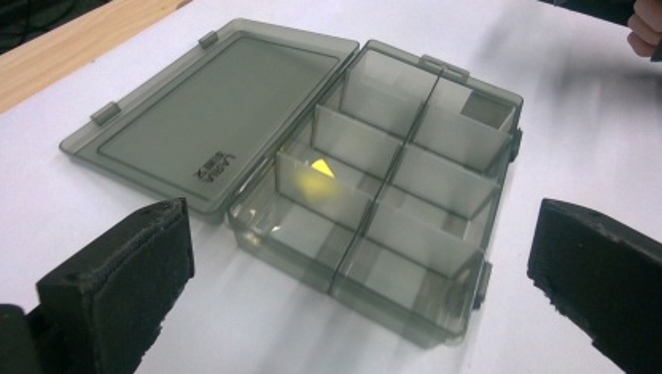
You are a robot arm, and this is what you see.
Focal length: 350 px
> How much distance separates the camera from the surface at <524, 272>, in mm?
~225 mm.
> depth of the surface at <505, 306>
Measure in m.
~0.211 m.
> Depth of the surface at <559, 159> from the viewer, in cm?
~28.9 cm.
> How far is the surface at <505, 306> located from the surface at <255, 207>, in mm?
~168 mm.
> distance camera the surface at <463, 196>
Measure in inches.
~9.0 in.
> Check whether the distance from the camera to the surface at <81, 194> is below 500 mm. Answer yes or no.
Yes.
